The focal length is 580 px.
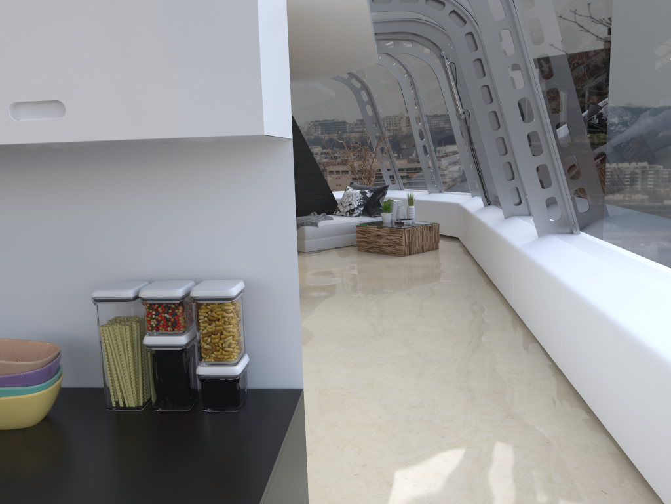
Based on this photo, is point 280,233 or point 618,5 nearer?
point 280,233

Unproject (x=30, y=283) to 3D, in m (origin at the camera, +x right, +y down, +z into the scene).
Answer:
(-0.85, 0.09, 1.61)

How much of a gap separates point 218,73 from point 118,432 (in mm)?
845

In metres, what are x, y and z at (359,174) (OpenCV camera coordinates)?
(0.50, -1.61, 12.05)

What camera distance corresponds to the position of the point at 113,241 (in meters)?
1.57

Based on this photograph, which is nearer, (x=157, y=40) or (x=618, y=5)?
(x=157, y=40)

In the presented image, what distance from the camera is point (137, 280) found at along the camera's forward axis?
158 cm

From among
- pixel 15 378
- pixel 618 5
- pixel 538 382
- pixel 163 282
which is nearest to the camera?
pixel 15 378

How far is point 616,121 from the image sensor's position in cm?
345

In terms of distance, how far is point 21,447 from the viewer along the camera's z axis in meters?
1.30

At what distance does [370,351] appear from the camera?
14.5 ft

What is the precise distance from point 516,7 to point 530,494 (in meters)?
3.85

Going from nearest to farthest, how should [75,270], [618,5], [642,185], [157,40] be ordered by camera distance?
[157,40]
[75,270]
[618,5]
[642,185]

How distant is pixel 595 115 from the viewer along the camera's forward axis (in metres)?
3.75

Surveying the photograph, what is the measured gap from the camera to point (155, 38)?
1132mm

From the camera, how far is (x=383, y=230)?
864 centimetres

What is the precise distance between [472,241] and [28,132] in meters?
7.29

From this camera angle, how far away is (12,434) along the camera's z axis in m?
1.37

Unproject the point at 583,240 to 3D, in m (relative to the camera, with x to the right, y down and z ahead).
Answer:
(2.01, -0.09, 4.72)

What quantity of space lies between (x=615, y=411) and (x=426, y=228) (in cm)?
602

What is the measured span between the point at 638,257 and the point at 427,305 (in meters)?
2.26

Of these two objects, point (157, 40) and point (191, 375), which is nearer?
point (157, 40)

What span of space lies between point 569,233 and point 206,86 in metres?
4.61
